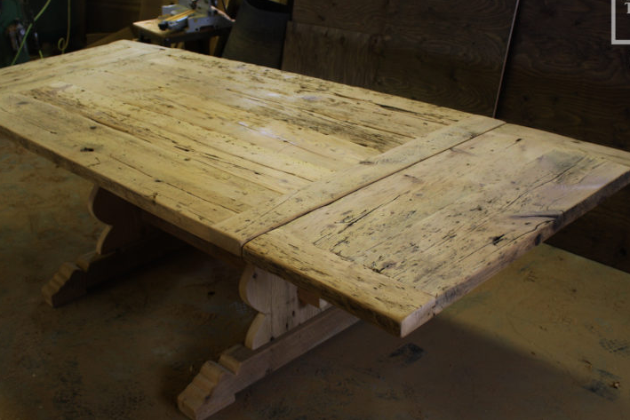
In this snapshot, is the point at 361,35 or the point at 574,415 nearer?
the point at 574,415

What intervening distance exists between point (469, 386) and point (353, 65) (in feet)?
5.96

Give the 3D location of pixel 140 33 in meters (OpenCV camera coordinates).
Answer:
(-1.03, -1.04, 3.79)

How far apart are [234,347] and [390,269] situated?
0.92 metres

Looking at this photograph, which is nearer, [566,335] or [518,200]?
[518,200]

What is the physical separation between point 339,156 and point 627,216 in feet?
4.70

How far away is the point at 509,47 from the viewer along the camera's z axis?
8.64 ft

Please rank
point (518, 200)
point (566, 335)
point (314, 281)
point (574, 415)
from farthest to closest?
1. point (566, 335)
2. point (574, 415)
3. point (518, 200)
4. point (314, 281)

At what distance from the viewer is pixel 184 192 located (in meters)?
1.39

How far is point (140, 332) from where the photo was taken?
2187 mm

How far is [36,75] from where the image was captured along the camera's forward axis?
2307 millimetres

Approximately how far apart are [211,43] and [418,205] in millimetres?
3590

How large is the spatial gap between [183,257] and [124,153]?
1085 millimetres

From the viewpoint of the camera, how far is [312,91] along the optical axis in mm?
2104

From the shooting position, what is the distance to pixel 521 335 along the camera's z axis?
2149mm

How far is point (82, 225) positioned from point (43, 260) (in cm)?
31

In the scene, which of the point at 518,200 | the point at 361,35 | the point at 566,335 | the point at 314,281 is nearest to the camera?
the point at 314,281

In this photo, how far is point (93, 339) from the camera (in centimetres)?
215

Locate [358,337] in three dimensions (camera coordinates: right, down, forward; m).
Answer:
(0.15, 0.43, 2.14)

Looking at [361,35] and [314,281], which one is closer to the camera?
[314,281]

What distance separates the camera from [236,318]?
226cm

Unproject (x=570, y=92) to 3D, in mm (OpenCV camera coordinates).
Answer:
(989, -453, 2484)

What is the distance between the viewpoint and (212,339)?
2148mm
